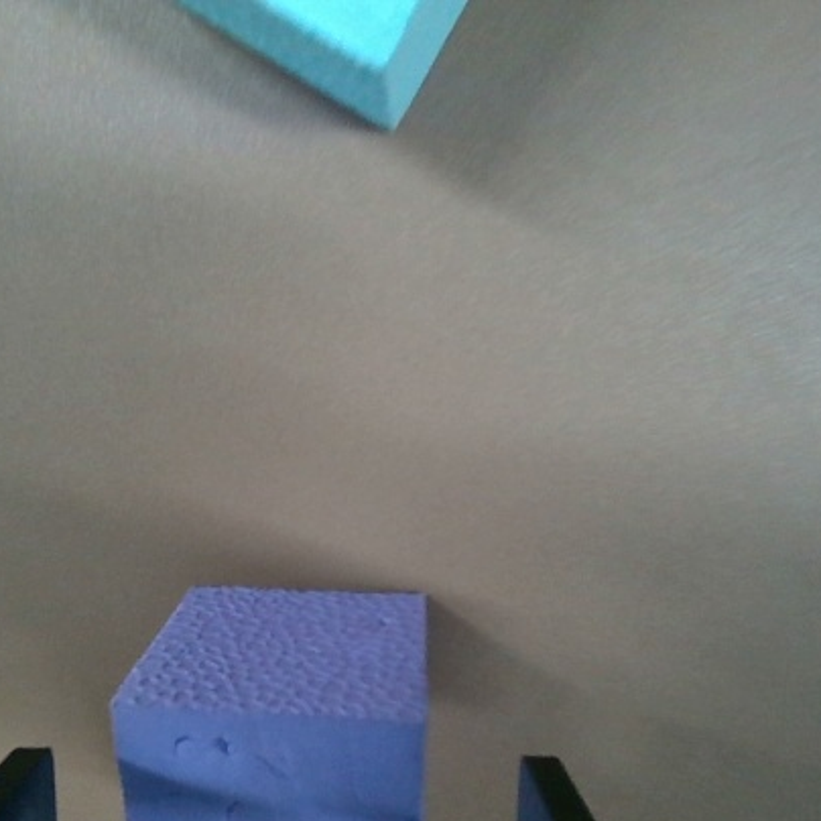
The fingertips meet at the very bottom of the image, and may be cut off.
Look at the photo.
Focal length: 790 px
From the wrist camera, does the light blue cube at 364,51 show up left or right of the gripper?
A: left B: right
B
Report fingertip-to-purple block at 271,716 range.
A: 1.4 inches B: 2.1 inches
A
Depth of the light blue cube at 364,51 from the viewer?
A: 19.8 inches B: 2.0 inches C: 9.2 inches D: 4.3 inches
D
